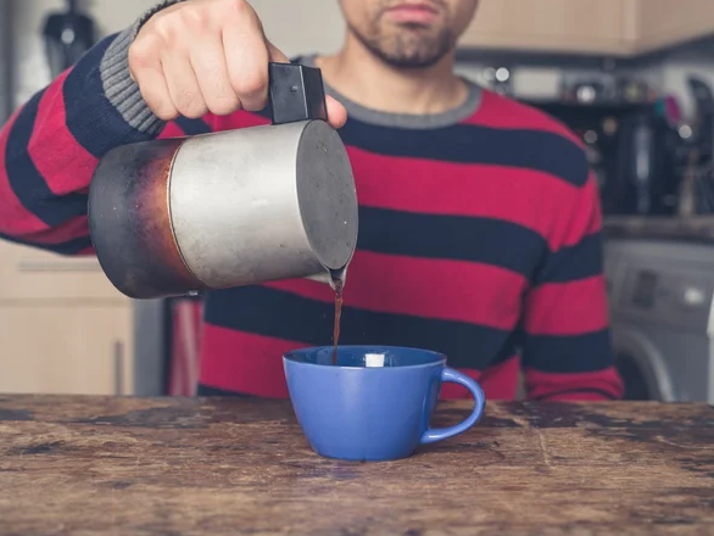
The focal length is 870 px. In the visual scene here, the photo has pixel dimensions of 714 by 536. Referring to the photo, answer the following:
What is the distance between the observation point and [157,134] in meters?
0.80

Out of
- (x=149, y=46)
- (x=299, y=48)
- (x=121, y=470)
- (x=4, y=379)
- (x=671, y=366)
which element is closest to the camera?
(x=121, y=470)

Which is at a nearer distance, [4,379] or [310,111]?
[310,111]

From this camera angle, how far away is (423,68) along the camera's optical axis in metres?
1.25

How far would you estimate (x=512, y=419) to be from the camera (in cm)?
73

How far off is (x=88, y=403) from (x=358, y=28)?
69cm

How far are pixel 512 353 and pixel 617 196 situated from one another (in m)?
1.66

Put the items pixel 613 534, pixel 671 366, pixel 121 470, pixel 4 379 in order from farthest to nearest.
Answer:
pixel 4 379
pixel 671 366
pixel 121 470
pixel 613 534

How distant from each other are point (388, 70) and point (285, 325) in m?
0.40

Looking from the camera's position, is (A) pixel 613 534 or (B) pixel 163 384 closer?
(A) pixel 613 534

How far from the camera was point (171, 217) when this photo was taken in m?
0.60

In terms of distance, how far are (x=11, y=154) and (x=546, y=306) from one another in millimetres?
729

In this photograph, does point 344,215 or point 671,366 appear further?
point 671,366

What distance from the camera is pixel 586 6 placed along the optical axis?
2813 mm

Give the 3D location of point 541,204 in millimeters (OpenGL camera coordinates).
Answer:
(260, 90, -1226)

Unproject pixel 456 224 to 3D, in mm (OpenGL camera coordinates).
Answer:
(135, 59, -1181)

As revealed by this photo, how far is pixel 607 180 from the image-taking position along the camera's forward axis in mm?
2823

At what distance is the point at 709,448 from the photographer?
2.11 ft

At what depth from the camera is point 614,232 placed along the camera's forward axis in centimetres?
217

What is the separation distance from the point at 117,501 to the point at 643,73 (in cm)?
291

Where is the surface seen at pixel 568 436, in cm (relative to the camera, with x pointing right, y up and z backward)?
(16, -13, -67)

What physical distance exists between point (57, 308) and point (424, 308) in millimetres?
1436

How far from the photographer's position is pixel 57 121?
0.82 metres
